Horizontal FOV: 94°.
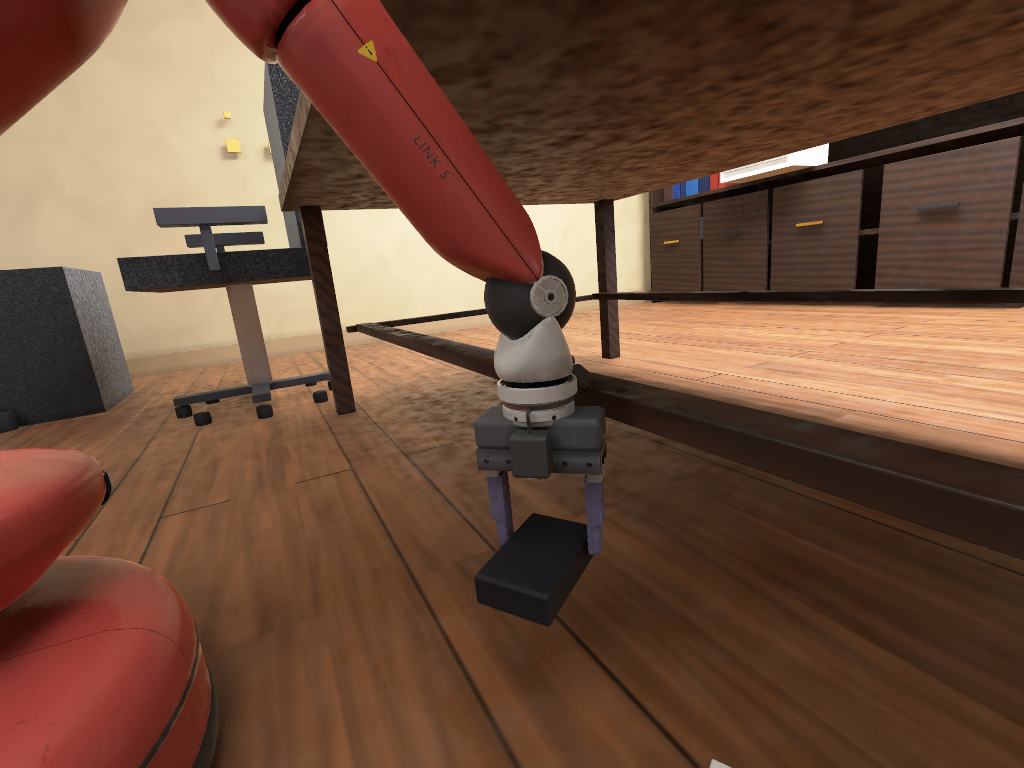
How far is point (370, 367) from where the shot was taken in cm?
257.0

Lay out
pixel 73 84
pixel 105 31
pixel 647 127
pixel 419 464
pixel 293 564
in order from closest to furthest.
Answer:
1. pixel 105 31
2. pixel 293 564
3. pixel 647 127
4. pixel 419 464
5. pixel 73 84

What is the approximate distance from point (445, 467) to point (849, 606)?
78.0 cm

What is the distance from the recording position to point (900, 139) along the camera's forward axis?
3.31m

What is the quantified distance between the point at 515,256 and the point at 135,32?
388.9cm

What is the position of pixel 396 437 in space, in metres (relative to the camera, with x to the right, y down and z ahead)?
(-0.329, 0.153, 1.360)

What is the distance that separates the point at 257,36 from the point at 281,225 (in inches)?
137.94

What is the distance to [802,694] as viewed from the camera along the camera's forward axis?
0.47 meters

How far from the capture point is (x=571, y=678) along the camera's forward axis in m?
0.51

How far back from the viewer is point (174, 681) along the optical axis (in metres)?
0.40

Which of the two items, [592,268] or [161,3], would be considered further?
[592,268]

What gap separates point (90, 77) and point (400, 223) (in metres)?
1.92

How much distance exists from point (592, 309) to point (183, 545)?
4.11m

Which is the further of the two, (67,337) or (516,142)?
(67,337)

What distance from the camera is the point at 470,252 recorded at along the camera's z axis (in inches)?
13.66

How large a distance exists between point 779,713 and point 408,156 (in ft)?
1.89

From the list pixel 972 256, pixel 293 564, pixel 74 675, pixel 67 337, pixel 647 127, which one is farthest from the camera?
pixel 972 256

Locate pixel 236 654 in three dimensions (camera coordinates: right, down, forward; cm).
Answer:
(-34.0, 33.4, 58.9)

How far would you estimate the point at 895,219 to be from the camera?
9.297ft

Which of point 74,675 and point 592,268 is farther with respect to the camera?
point 592,268

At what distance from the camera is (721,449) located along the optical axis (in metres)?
0.35

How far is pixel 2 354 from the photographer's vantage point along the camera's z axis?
189.5cm

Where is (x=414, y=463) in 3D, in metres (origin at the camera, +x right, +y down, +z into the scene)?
(-0.236, 0.192, 1.152)
